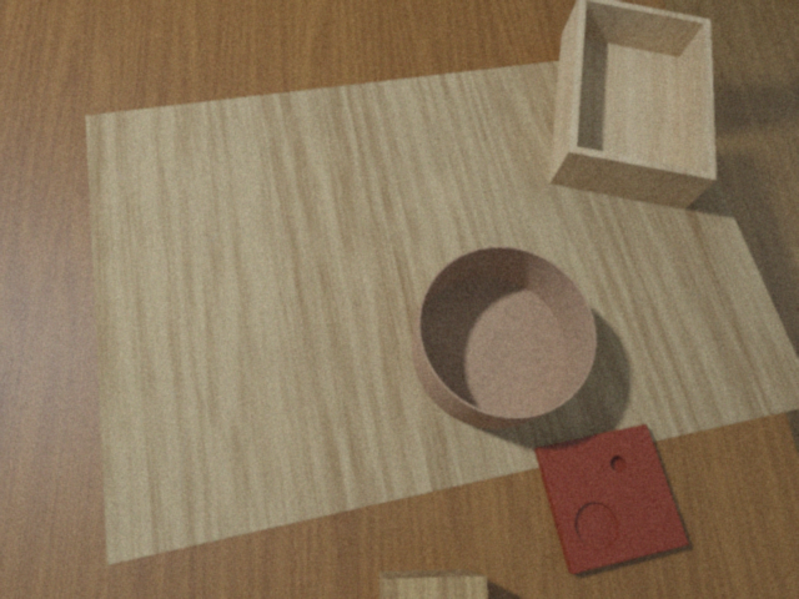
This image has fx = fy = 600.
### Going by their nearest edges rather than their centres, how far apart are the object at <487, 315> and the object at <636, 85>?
8 cm.

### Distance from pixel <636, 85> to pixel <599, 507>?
31 cm.

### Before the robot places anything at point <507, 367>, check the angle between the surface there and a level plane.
0°.

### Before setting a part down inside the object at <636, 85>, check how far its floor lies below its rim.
3 cm.

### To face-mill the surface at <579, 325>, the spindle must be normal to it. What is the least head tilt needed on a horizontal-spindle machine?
1°.

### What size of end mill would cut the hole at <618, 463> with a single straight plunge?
1 cm.

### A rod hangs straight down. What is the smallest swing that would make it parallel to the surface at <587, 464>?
90°.

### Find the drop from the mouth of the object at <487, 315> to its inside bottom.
4 cm.

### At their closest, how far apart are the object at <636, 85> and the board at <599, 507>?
16 cm.

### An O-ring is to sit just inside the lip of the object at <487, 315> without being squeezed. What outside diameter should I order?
10 cm.

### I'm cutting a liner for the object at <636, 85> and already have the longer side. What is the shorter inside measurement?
9 cm.

